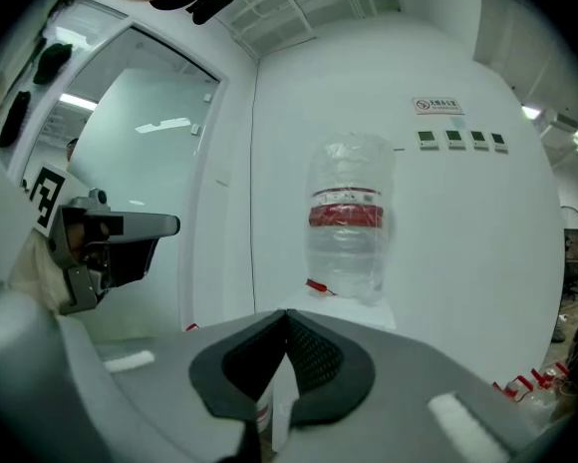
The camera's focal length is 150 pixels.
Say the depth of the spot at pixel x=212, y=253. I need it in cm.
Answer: It's 90.1 centimetres away.
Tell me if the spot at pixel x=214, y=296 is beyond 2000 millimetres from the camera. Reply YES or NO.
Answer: NO
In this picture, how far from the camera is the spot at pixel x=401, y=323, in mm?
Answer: Estimated at 452 millimetres.
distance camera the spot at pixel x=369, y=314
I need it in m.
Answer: Close to 0.340 metres.
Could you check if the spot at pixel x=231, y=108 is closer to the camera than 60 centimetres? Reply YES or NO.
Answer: NO
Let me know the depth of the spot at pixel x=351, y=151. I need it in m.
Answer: Maybe 0.385 metres.
